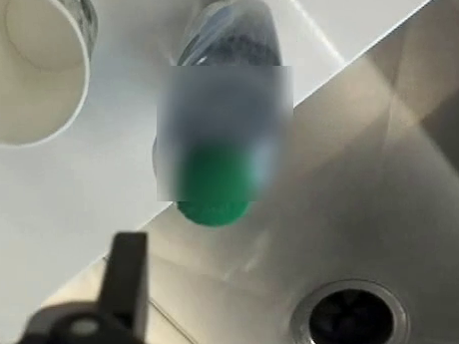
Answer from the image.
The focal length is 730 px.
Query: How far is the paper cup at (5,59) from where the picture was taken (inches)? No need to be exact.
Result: 18 in
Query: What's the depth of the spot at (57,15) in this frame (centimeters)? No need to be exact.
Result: 46 cm
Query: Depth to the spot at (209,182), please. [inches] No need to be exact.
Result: 11 in
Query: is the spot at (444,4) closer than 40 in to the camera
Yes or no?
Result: Yes
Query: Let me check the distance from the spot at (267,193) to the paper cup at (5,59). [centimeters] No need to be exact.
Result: 33 cm
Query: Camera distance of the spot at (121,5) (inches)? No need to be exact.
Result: 18 in
